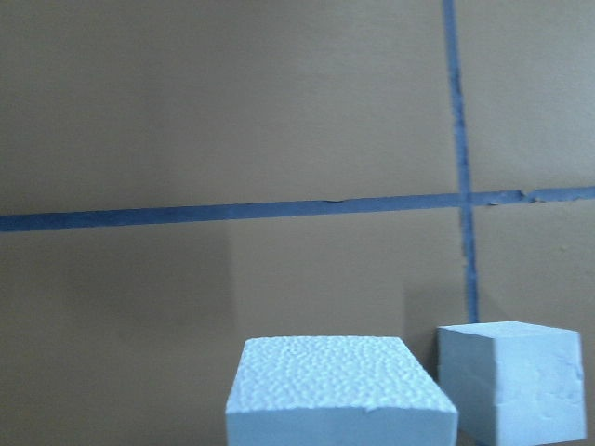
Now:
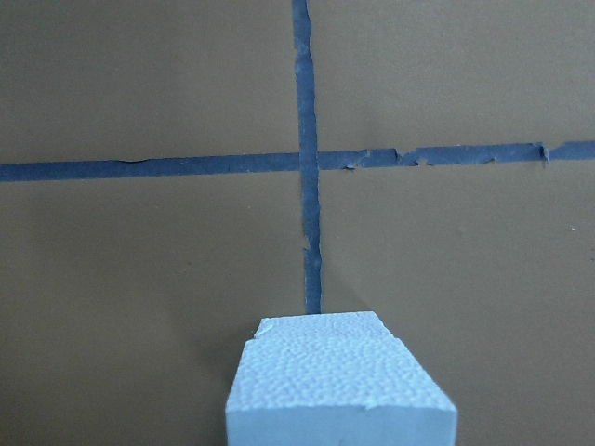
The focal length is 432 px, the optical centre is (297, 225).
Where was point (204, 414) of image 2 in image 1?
hidden
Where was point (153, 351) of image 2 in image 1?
hidden
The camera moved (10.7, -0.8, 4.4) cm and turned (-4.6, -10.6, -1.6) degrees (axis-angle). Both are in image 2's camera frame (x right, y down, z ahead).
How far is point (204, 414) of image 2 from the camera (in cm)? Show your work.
Match in image 1: hidden, so can't triangulate
Estimated depth ~ 23.4 cm
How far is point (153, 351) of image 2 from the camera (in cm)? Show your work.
Match in image 1: hidden, so can't triangulate
Estimated depth ~ 23.5 cm
